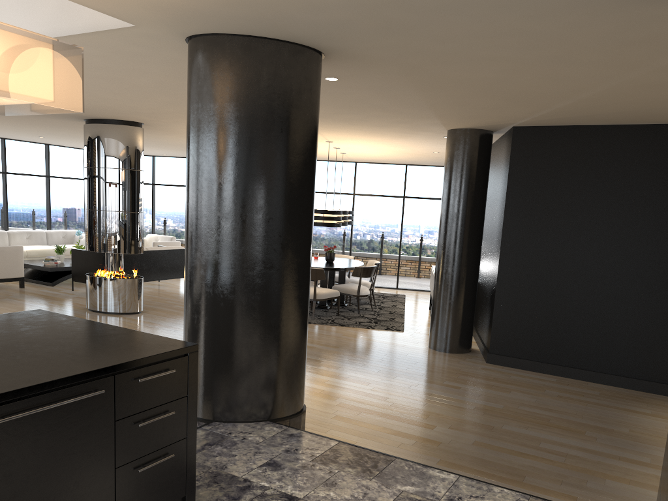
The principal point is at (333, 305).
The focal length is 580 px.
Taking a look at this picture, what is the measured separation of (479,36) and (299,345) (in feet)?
7.45

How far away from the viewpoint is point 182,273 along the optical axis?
11357mm

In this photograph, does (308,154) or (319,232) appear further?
(319,232)

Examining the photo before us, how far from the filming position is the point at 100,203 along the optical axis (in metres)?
8.13

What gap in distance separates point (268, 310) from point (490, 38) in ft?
7.06

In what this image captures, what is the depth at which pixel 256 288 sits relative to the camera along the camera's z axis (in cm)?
384

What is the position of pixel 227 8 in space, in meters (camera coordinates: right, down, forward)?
(-0.57, -1.59, 3.09)

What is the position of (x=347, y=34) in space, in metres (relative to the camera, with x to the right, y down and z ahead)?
(0.08, -1.61, 3.41)

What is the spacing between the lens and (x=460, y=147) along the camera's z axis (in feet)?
22.5

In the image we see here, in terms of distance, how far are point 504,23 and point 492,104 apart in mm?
2325

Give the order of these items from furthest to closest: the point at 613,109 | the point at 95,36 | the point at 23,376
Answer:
the point at 613,109, the point at 95,36, the point at 23,376

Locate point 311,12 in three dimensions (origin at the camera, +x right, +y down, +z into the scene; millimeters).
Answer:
(-120, -1560, 3067)

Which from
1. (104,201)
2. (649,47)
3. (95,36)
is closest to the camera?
(649,47)

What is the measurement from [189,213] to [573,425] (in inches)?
142

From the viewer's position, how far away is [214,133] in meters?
3.66

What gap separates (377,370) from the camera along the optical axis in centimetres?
629

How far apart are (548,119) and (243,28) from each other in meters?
3.70

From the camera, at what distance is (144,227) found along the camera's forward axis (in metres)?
14.8

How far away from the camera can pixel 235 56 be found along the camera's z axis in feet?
11.7

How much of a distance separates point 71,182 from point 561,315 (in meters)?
11.5

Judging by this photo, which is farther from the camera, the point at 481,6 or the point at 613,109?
the point at 613,109

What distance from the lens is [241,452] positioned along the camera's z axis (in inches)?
138

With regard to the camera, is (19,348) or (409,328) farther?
(409,328)
